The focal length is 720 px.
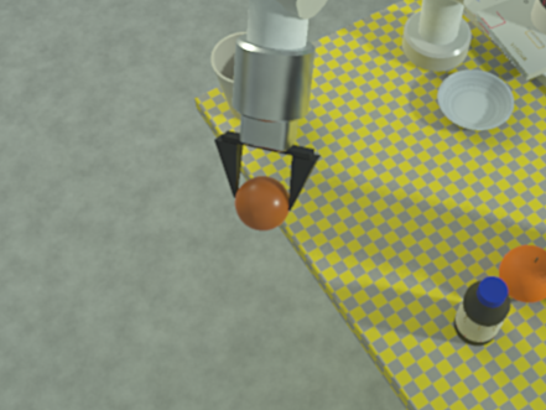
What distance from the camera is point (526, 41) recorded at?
39.30 inches

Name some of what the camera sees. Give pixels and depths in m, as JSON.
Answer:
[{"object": "ball", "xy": [261, 203], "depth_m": 0.728}]

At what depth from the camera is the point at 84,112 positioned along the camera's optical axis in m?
2.212

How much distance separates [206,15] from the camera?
2.389 m

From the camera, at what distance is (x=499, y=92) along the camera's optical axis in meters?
0.975

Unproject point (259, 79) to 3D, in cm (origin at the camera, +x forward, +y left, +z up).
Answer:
(66.2, 1.1, 11.3)

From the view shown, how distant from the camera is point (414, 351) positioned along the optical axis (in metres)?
0.810

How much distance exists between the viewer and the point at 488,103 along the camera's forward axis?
977mm

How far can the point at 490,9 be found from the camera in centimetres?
103.3

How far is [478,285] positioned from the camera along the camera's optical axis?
75.3cm

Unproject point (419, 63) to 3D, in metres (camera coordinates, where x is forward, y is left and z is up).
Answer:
(1.011, -0.207, 0.199)
